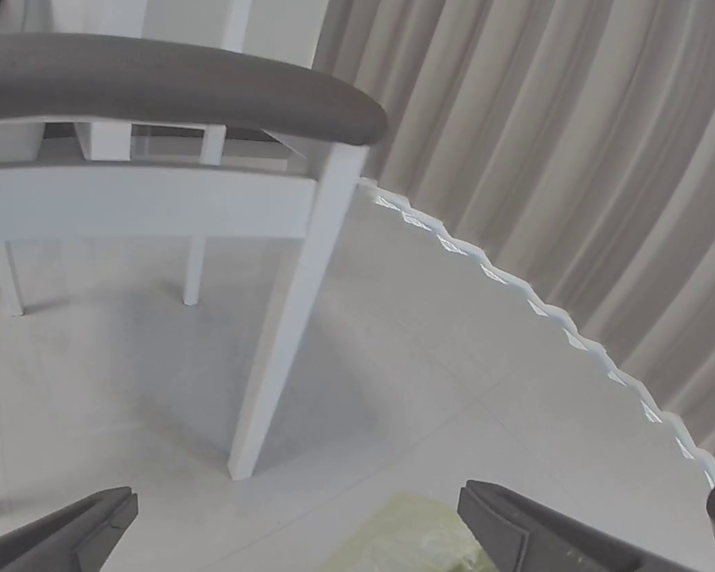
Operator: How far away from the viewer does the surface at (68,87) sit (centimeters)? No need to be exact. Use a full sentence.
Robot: In this image, the depth of the surface at (68,87) is roughly 10 centimetres.
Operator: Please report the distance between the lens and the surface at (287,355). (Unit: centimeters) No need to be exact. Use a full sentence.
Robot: Seen from the camera, the surface at (287,355) lies at a depth of 30 centimetres.
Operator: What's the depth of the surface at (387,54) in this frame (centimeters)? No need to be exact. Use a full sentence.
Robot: The depth of the surface at (387,54) is 161 centimetres.
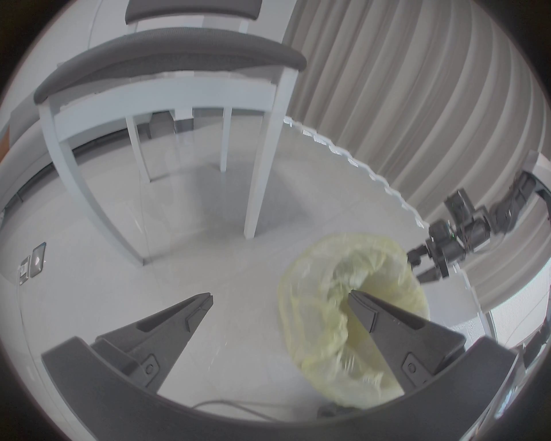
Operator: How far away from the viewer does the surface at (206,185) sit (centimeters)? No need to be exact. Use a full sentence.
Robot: In this image, the depth of the surface at (206,185) is roughly 57 centimetres.
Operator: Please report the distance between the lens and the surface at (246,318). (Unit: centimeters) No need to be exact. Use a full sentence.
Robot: Seen from the camera, the surface at (246,318) lies at a depth of 32 centimetres.
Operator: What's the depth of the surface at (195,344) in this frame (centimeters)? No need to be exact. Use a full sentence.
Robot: The depth of the surface at (195,344) is 25 centimetres.
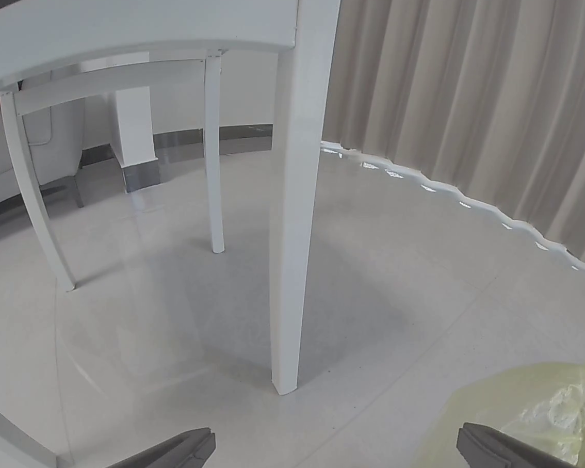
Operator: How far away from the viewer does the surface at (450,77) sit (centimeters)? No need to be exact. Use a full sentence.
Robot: In this image, the depth of the surface at (450,77) is roughly 111 centimetres.
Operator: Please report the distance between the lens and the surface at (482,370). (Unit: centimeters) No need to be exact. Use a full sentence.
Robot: Seen from the camera, the surface at (482,370) lies at a depth of 34 centimetres.
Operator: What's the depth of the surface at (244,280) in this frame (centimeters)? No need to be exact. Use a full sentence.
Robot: The depth of the surface at (244,280) is 53 centimetres.
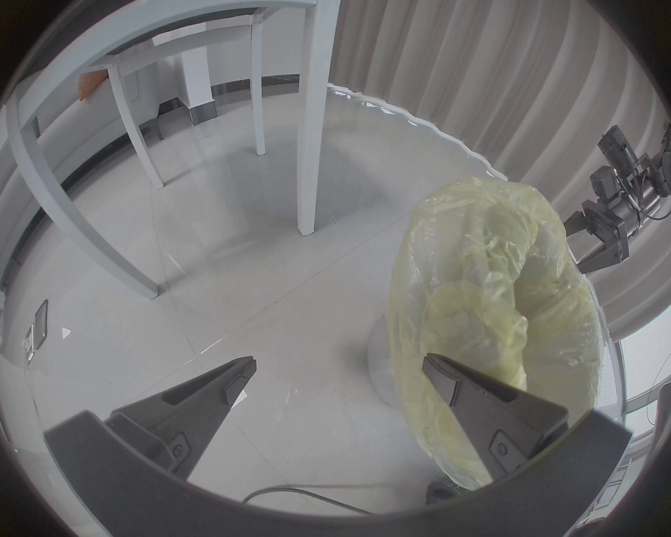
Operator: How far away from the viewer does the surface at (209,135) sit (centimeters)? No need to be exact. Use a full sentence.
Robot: In this image, the depth of the surface at (209,135) is roughly 57 centimetres.
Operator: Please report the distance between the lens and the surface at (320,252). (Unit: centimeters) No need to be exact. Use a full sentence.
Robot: Seen from the camera, the surface at (320,252) lies at a depth of 36 centimetres.
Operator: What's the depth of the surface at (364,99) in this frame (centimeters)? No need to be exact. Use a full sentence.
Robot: The depth of the surface at (364,99) is 116 centimetres.
